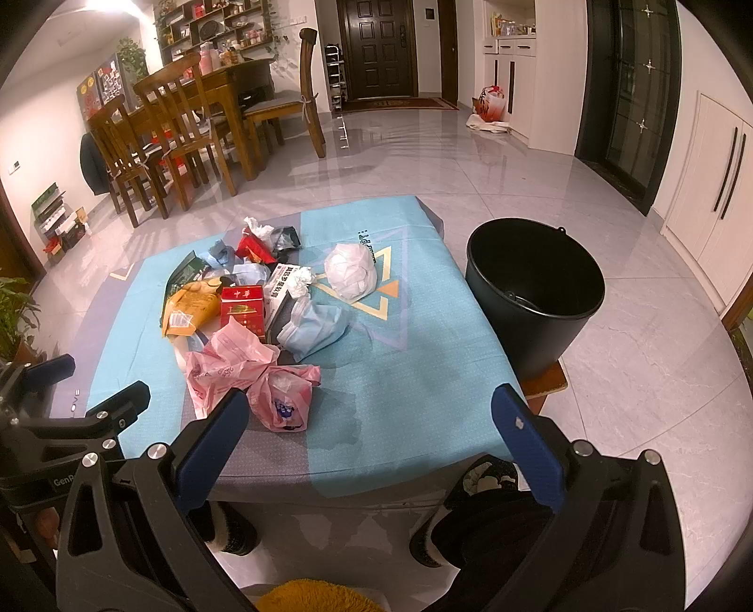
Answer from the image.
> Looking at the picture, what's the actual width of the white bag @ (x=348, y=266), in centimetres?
about 6.4 cm
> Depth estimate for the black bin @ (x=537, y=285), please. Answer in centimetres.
about 46.4 cm
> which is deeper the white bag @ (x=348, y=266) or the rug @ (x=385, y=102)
the rug
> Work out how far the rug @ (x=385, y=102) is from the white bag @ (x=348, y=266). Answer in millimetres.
about 3727 mm
